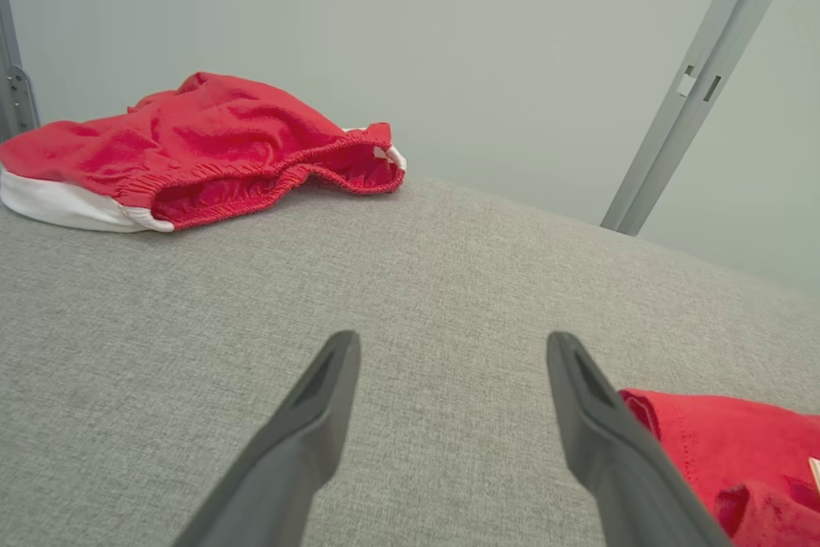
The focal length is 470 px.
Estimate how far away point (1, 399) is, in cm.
16.5
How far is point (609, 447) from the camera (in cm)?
7.9
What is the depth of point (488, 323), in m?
0.263
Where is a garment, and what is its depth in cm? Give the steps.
Pixel: (186, 162)
Edges: (0, 184), (335, 125)
Span in pixels = √((335 − 0)² + (184 − 125)²) = 340 px
Physical span ≈ 20.2 cm
Depth = focal length × physical span ÷ span in pixels = 470 × 20.2 ÷ 340 = 27.9 cm
